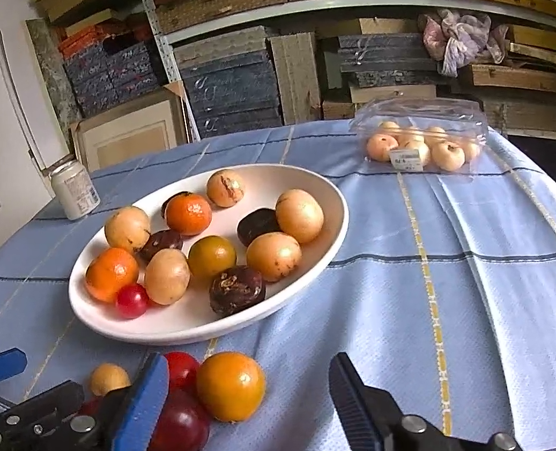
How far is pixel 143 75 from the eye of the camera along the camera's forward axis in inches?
52.95

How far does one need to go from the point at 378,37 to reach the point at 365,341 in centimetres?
124.9

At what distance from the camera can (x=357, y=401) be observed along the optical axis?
8.6cm

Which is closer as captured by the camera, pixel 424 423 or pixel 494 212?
pixel 424 423

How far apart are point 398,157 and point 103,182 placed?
0.54 metres

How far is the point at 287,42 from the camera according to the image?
3.864ft

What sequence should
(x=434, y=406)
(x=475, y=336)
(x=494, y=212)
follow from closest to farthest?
(x=434, y=406) → (x=475, y=336) → (x=494, y=212)

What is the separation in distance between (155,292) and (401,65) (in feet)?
4.10

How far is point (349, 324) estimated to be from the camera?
0.21 m

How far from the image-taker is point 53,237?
0.43m

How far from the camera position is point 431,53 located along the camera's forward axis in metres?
1.01

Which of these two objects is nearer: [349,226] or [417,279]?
[417,279]

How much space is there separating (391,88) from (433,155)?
944mm

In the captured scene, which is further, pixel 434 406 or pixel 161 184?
pixel 161 184

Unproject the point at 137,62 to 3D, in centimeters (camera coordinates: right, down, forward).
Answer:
(-62.6, -79.5, 131.5)

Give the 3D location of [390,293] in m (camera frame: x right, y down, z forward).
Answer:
(0.081, 0.046, 0.223)

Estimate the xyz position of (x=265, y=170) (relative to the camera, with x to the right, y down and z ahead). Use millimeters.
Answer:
(-13, -63, 369)

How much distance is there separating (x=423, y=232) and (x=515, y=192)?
0.505 feet

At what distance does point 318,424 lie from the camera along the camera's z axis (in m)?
0.14

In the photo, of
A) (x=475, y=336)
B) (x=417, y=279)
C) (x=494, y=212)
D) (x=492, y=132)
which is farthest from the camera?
(x=492, y=132)

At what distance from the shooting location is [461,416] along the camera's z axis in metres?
0.14

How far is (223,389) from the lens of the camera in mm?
148

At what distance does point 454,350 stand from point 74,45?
1.89 metres
